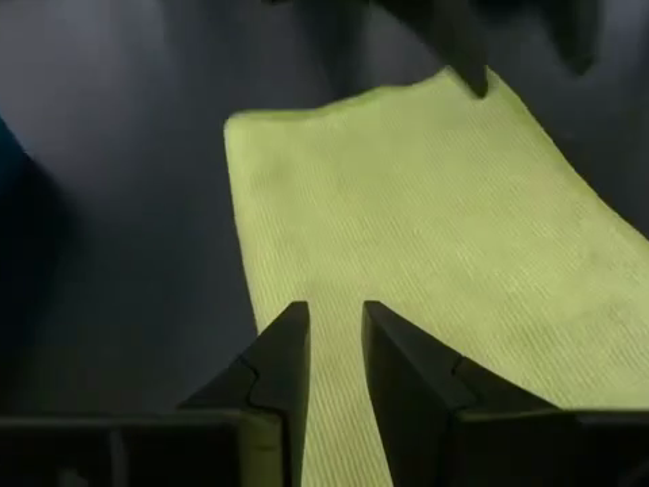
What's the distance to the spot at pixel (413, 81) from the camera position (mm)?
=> Its depth is about 263 mm.
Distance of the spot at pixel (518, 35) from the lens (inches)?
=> About 10.8 in.
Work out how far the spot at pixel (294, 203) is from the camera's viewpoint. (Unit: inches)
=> About 8.7 in from the camera.
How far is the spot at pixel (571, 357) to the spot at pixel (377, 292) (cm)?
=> 7.1 cm
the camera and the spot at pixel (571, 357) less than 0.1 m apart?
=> no
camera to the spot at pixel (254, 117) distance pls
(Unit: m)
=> It's 0.265 m away.
